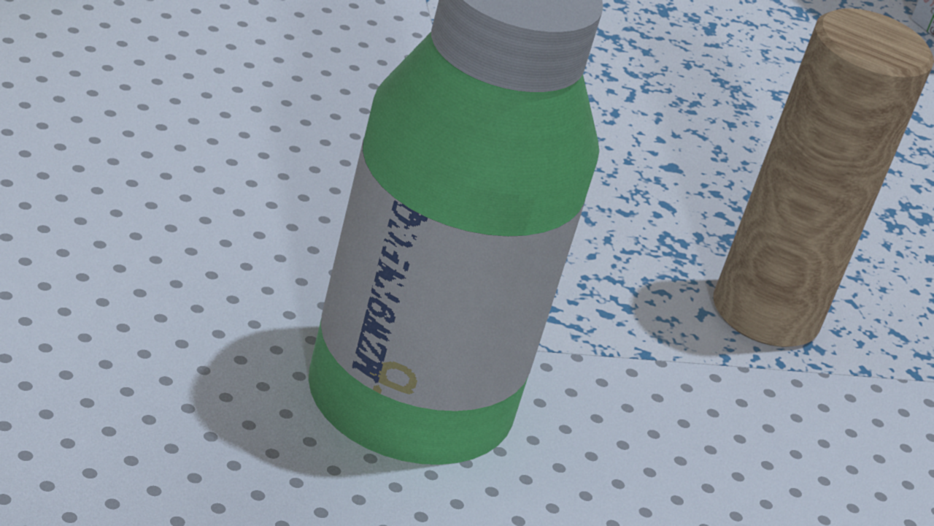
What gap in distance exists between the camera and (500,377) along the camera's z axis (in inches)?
15.92

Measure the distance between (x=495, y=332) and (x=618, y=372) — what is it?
0.065 m

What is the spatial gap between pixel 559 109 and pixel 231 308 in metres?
0.102

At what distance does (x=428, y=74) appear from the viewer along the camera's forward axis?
37.5 centimetres

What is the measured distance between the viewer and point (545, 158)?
37.4 centimetres

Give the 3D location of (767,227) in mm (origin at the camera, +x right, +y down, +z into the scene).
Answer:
(68, -8, 457)

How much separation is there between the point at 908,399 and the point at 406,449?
0.130 metres

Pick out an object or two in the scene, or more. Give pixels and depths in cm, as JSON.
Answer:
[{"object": "bottle", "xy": [458, 229], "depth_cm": 37.7}]

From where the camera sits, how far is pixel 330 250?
464 mm

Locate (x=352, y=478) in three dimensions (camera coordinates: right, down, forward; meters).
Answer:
(-0.023, 0.043, 0.404)

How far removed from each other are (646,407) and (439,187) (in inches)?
3.75

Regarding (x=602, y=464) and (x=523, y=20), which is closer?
(x=523, y=20)

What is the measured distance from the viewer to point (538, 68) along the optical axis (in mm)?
366

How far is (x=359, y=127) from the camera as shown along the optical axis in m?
0.508

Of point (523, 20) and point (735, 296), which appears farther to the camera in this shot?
point (735, 296)

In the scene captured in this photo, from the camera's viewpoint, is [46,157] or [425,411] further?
[46,157]

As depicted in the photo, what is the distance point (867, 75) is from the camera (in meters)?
0.428

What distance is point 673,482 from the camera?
1.397 feet
